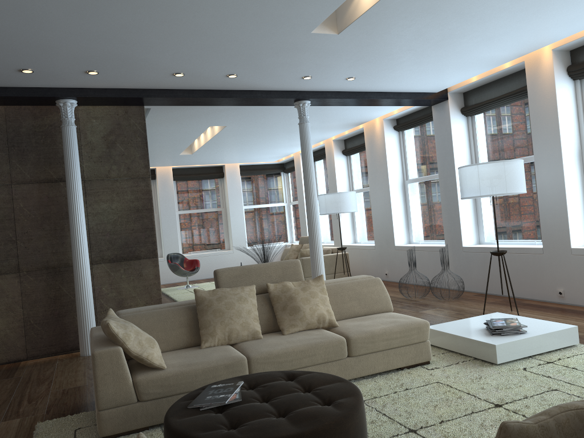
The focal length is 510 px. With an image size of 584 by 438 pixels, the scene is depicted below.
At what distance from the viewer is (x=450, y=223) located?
7.78 m

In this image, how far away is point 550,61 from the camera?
5936 mm

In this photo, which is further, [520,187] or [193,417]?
[520,187]

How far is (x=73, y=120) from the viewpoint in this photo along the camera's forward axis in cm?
578

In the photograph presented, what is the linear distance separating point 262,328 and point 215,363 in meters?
0.73

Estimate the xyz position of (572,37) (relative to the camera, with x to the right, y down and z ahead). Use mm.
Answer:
(3132, -2026, 5640)

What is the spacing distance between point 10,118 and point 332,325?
4387 mm

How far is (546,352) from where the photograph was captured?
416 cm

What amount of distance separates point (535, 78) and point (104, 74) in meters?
4.99

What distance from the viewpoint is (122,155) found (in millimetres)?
6206

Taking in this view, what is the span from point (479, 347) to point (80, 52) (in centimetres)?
430

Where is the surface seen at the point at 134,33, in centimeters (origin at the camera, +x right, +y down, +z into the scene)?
(-134, -157, 430)

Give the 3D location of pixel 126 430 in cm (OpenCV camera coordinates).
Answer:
(-105, 135, 322)

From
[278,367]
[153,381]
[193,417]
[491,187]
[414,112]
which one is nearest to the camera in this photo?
[193,417]

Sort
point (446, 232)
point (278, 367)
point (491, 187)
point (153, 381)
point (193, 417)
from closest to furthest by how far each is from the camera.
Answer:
point (193, 417) < point (153, 381) < point (278, 367) < point (491, 187) < point (446, 232)

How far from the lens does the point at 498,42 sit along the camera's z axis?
17.9ft

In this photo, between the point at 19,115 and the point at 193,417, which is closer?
the point at 193,417

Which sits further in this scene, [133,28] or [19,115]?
[19,115]

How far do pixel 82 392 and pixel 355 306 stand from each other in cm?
245

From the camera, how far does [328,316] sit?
4.15m

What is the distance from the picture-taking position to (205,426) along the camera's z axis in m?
2.38

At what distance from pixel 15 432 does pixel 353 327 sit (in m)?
2.56

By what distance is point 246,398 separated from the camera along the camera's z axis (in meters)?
2.72
